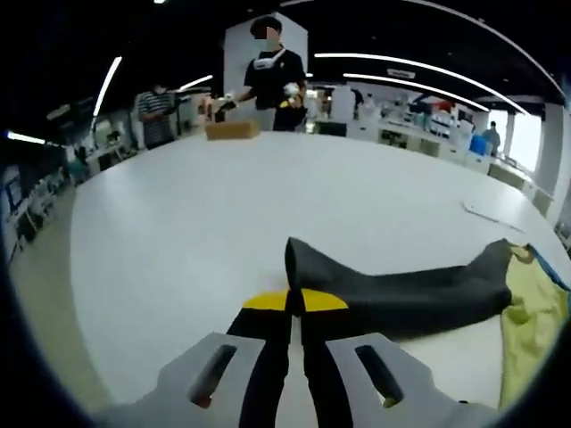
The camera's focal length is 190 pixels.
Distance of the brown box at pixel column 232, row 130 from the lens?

0.946m

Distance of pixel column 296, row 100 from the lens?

0.981m

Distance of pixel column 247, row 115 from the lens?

1.257m

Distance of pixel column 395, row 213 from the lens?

0.314m

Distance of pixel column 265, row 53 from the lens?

0.982m

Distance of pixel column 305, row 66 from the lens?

2.567m

